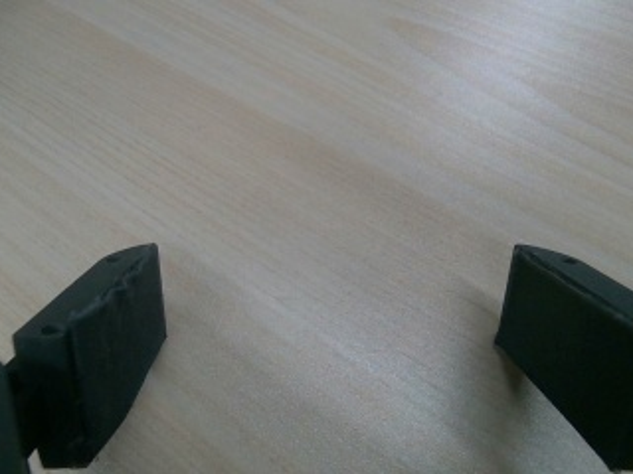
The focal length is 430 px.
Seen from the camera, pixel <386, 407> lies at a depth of 9.8 centimetres.
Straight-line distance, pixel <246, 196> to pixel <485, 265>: 6.8 centimetres.
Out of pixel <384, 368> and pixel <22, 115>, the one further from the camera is pixel <22, 115>.
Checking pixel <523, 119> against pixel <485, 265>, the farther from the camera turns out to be pixel <523, 119>.
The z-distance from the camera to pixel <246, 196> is 12.3 centimetres.
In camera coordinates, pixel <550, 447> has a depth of 9.7 centimetres.
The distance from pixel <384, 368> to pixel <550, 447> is 3.9 centimetres.
